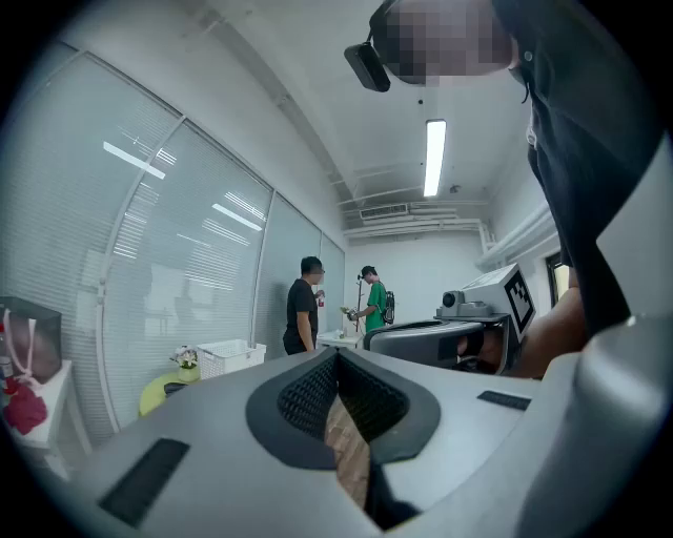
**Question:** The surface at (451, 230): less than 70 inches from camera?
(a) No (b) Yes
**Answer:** (a) No

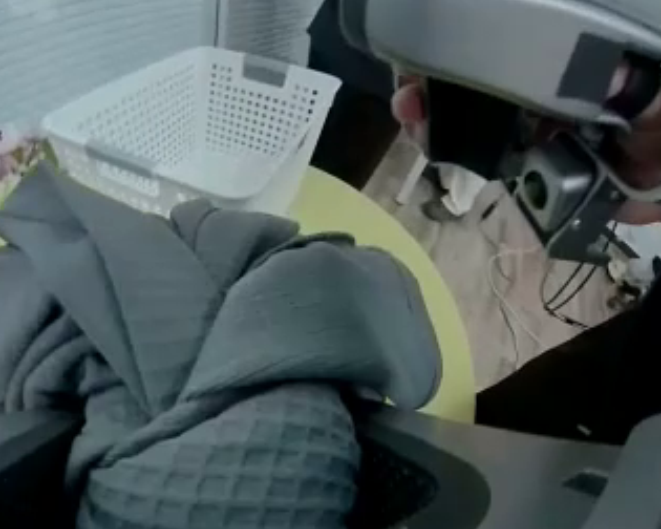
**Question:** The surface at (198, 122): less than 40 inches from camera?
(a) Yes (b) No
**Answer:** (a) Yes

